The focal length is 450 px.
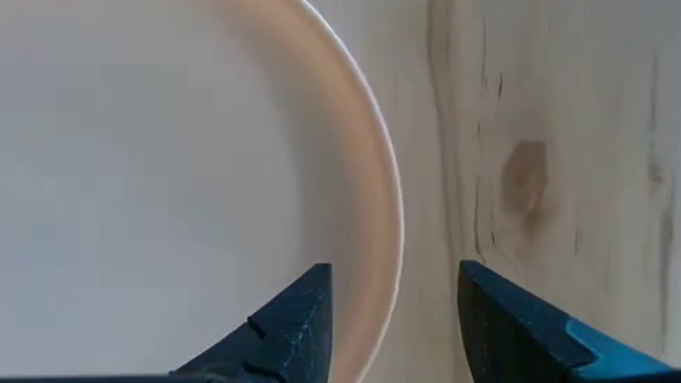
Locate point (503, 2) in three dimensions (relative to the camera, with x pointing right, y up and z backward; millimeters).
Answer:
(56, 64, -154)

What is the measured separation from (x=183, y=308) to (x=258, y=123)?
0.224 feet

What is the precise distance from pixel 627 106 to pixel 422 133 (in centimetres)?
7.6

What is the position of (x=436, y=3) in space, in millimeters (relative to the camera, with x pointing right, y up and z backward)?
(32, 63, -153)

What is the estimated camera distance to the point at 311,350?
0.240ft

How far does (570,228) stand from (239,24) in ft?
0.45

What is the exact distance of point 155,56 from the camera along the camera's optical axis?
5.82 inches

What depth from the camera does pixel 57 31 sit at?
14.5cm

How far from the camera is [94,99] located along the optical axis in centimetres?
14.8

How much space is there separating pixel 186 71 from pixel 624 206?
0.16 meters

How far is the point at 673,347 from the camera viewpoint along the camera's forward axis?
0.17 m

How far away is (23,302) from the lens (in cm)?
15.3

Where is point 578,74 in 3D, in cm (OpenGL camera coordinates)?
(8.4, 4.1, -15.8)

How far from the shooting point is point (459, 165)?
0.521ft

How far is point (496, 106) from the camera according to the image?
0.516 feet

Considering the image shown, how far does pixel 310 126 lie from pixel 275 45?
28 millimetres

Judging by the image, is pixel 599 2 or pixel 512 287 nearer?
pixel 512 287

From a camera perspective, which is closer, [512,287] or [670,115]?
[512,287]

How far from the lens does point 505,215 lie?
0.529 feet

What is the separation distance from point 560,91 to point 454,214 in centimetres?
5.7
